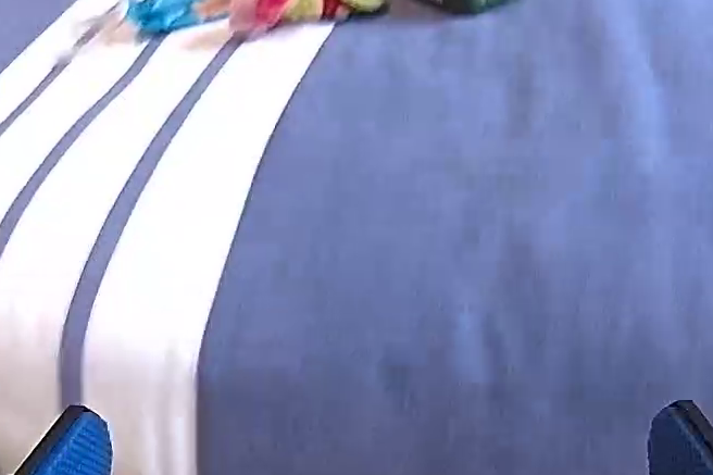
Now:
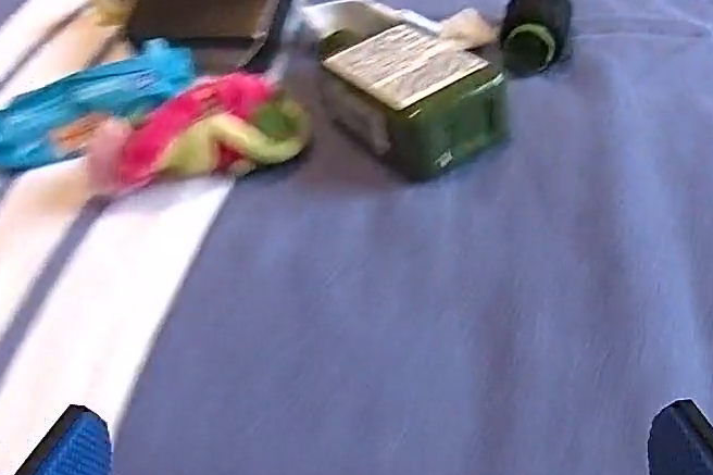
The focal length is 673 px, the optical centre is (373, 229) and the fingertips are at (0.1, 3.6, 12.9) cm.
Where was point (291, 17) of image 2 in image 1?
out of view
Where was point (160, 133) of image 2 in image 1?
out of view
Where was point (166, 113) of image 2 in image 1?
out of view
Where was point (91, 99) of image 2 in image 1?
out of view
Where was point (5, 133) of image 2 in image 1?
[157, 5]
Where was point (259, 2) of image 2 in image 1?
out of view
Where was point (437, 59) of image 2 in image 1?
out of view
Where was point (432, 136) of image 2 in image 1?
out of view
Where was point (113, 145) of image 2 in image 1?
out of view
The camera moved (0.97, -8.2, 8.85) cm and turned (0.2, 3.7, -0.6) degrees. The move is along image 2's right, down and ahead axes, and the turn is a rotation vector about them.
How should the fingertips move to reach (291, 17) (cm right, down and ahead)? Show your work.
Match in image 1: out of view, so can't triangulate
Depth ≈ 30.3 cm
Right of the camera ≈ -3.8 cm
Down from the camera ≈ -9.9 cm
Offset = (right, down, depth) - fingertips = (-3.8, -9.9, 30.3) - (0.1, 3.6, 12.9) = (-3.9, -13.5, 17.4) cm
Between the fingers? no
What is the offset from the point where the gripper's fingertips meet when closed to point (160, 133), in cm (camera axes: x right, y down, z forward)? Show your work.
Match in image 1: out of view, so can't triangulate
Depth ≈ 20.7 cm
Right of the camera ≈ -6.9 cm
Down from the camera ≈ -3.1 cm
Offset = (right, down, depth) - fingertips = (-6.9, -3.1, 20.7) - (0.1, 3.6, 12.9) = (-7.0, -6.7, 7.8) cm
Between the fingers? no
